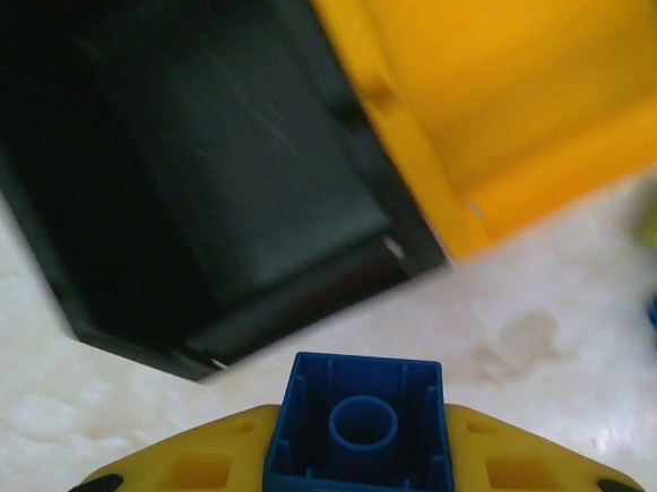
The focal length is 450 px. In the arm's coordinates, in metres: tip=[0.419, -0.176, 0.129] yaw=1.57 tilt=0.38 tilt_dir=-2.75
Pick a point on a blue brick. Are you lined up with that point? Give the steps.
Blue brick: at (357, 463)
Where the gripper would land: (358, 430)
Error right in the image ≈ 0.003 m
Error up in the image ≈ 0.006 m, after correcting for the viewing angle (in raw pixels, the point is below the landing spot)
Image right, in the arm's axes = (cos(yaw), sin(yaw)) = (cos(1.57), sin(1.57)) = (0.001, 1.000)
Image up, in the arm's axes = (-sin(yaw), cos(yaw)) = (-1.000, 0.001)
Move = error right × image right + error up × image up = 0.003 × (0.001, 1.000) + 0.006 × (-1.000, 0.001) = (-0.006, 0.003) m
Target = tip + move = (0.419, -0.176) + (-0.006, 0.003) = (0.413, -0.173) m
Distance to move = √((-0.006)² + 0.003²) = 0.007 m
Lined up (within 0.02 m)? 0.007 < 0.02, so yes
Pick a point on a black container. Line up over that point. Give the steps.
Black container: at (207, 196)
Where the gripper would land: (358, 430)
Error right in the image ≈ -0.091 m
Error up in the image ≈ 0.056 m
Image right, in the arm's axes = (cos(yaw), sin(yaw)) = (cos(1.57), sin(1.57)) = (0.001, 1.000)
Image up, in the arm's axes = (-sin(yaw), cos(yaw)) = (-1.000, 0.001)
Move = error right × image right + error up × image up = -0.091 × (0.001, 1.000) + 0.056 × (-1.000, 0.001) = (-0.056, -0.091) m
Target = tip + move = (0.419, -0.176) + (-0.056, -0.091) = (0.363, -0.267) m
Distance to move = √((-0.056)² + (-0.091)²) = 0.107 m
Lined up already (within 0.02 m)? 0.107 ≥ 0.02, so no
